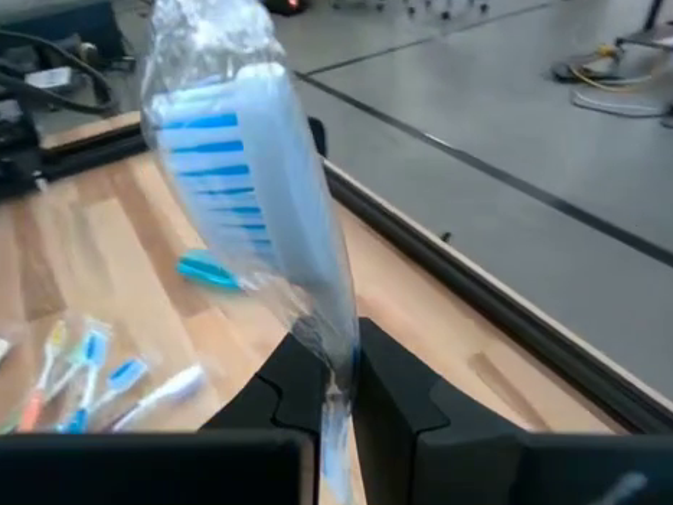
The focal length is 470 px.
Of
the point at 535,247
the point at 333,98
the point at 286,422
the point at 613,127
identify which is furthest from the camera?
the point at 333,98

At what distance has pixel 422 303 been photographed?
0.434 metres

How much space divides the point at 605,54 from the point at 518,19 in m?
1.183

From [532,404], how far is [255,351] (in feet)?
0.710

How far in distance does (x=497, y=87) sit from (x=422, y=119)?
654 mm

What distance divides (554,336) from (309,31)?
452.4cm

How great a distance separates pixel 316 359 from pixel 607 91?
337.7 cm

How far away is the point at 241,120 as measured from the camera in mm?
66

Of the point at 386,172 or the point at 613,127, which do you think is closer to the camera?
the point at 386,172

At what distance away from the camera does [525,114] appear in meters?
2.749

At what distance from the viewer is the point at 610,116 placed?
267.5 centimetres

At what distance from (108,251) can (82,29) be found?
758mm

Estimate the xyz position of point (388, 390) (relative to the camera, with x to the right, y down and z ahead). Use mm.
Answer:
(8, 21, 71)

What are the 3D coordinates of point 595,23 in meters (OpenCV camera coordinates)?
(2.014, -1.786, 3.874)

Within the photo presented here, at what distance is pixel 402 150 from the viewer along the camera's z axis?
8.134ft

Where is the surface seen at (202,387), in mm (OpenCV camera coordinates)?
(-108, 109, 367)

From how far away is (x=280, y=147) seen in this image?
69mm

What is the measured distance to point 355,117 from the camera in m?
2.832

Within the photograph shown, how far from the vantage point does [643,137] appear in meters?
2.470

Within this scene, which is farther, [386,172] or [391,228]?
[386,172]

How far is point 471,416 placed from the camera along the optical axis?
6.4 centimetres

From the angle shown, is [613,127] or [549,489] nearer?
[549,489]

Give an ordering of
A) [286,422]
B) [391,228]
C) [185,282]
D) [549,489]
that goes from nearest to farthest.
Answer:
[549,489] → [286,422] → [185,282] → [391,228]
